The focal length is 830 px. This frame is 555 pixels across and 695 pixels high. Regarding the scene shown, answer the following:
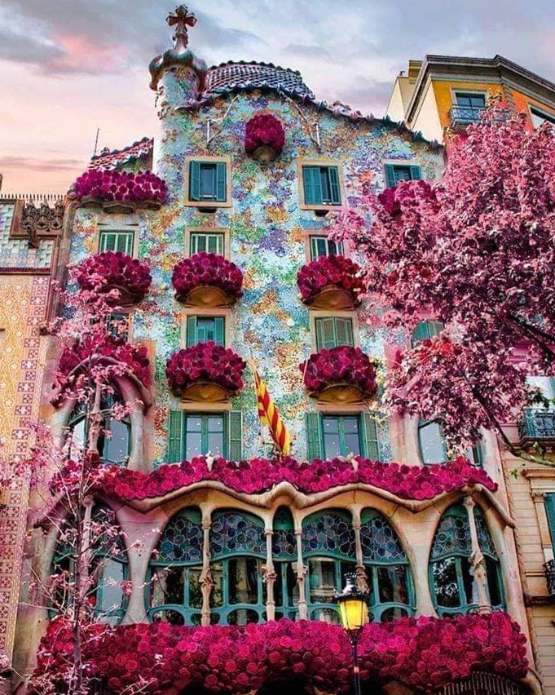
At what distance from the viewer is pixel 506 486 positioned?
2389 cm

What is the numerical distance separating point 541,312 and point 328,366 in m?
8.49

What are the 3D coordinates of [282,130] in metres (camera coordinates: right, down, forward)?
(0.17, -7.66, 29.18)

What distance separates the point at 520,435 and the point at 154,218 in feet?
44.8

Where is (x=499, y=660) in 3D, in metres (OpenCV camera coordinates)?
(5.26, 7.42, 19.72)

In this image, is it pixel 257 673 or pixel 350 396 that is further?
pixel 350 396

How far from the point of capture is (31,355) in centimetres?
2445

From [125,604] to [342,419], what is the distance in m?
8.23

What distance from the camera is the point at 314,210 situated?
92.7 ft

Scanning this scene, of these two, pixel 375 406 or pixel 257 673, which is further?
pixel 375 406

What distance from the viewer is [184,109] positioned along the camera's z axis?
97.6ft

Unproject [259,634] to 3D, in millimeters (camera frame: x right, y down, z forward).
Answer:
(-415, 6627, 19173)

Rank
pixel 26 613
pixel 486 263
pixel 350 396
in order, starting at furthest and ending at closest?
pixel 350 396
pixel 26 613
pixel 486 263

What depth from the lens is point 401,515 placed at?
2205 centimetres

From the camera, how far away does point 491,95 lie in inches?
1211

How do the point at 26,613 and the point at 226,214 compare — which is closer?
the point at 26,613

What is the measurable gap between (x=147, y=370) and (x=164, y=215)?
626cm

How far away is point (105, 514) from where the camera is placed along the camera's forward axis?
70.2ft

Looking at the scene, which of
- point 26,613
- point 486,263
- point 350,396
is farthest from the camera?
point 350,396

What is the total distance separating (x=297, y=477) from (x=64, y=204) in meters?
12.7

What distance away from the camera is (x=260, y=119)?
2911cm

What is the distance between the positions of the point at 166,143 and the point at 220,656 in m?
17.9

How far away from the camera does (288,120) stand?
30276 mm
